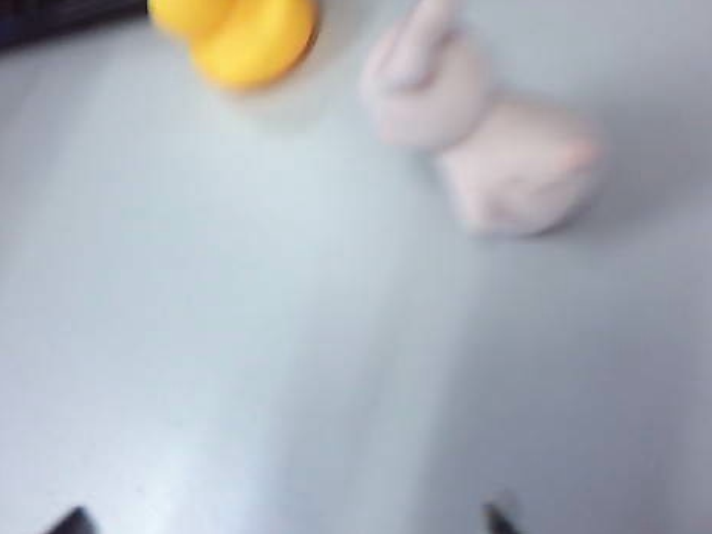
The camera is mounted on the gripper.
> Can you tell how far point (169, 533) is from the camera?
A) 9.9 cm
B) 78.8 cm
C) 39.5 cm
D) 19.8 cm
D
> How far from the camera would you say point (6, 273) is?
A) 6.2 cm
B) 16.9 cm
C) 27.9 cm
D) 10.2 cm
C
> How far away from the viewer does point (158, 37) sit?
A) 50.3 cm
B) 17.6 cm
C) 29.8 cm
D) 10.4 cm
C
